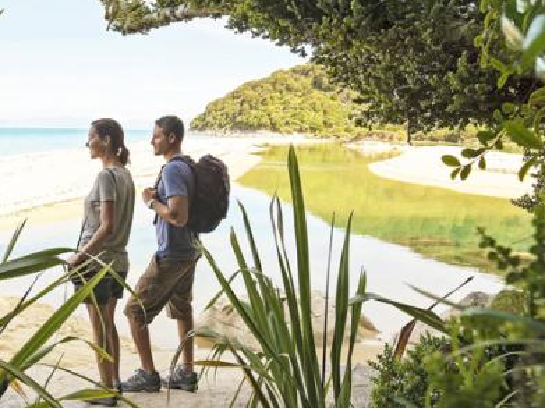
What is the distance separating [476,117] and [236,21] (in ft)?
4.39

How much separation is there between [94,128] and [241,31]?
1085mm

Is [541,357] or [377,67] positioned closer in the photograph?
[541,357]

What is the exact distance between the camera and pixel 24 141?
58953 millimetres

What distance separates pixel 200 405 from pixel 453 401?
3.59m

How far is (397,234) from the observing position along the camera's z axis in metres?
14.4

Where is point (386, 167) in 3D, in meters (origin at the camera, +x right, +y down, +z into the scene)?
(4.07, -1.30, 29.51)

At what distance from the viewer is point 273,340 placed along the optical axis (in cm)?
180

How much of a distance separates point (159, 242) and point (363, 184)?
20.8 meters

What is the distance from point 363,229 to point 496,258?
583 inches

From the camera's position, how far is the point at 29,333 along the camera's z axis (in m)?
6.69

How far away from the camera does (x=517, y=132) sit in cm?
96

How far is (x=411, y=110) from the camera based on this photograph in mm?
3958

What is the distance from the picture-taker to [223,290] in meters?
1.78

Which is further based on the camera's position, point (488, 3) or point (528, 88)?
point (528, 88)

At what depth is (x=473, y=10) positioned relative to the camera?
366 cm

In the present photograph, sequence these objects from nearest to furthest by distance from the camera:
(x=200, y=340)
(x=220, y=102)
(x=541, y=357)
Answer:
(x=541, y=357) < (x=200, y=340) < (x=220, y=102)

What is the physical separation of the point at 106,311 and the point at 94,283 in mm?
2285

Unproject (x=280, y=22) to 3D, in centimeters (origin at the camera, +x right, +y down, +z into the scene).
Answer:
(4, -83, 375)

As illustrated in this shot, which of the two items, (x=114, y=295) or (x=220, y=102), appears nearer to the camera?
(x=114, y=295)

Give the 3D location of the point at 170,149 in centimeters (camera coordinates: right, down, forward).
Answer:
(-49, -26, 393)

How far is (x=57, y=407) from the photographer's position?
137 centimetres

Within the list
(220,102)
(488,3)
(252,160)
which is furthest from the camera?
(220,102)
